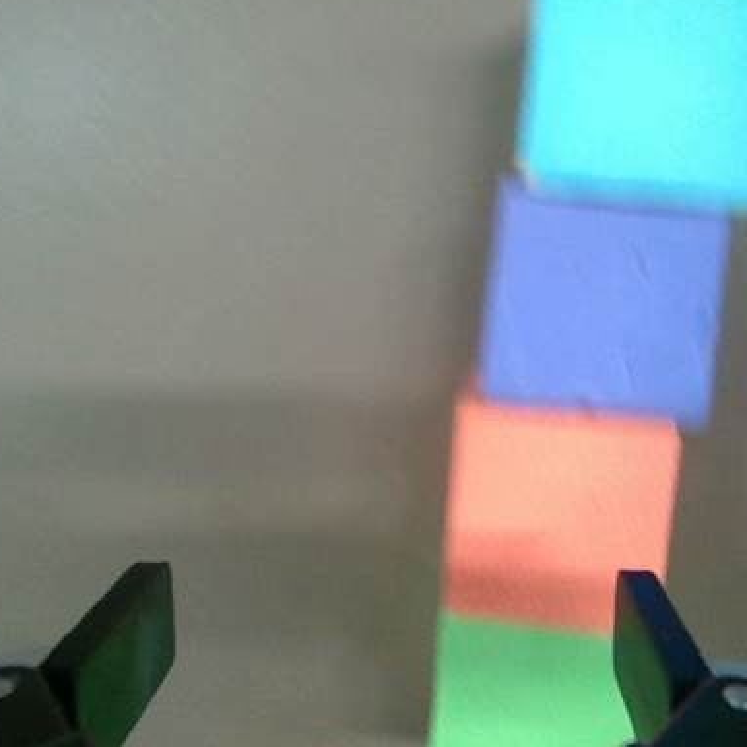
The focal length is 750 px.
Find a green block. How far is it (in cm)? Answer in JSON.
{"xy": [528, 707], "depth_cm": 21.3}
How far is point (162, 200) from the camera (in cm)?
26.8
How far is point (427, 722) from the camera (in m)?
0.277
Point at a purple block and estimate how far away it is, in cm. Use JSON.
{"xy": [602, 305], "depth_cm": 20.9}
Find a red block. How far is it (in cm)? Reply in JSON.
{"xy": [563, 497], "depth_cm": 20.6}
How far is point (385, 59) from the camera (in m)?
0.254
